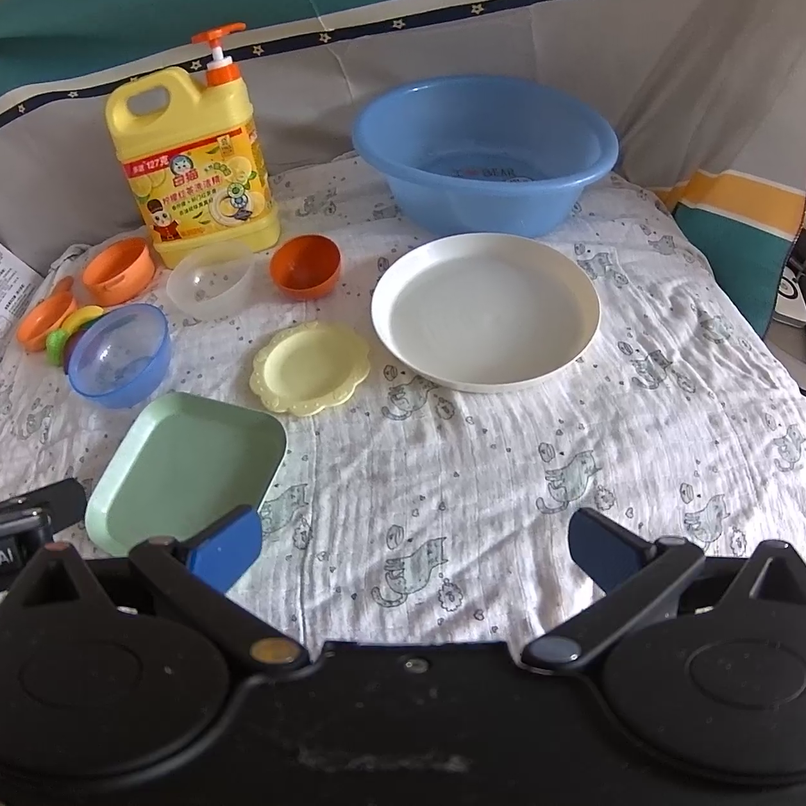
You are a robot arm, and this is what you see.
From the camera's view, relative to the green plate seen at (194,457), the white plate seen at (479,312) is on the right.
If the robot picked up the yellow scalloped plate seen at (311,367), it would carry it to the white plate seen at (479,312) by moving it to the right in the frame.
Looking at the image, the white plate seen at (479,312) is positioned relative to the green plate seen at (194,457) in this vertical direction: up.
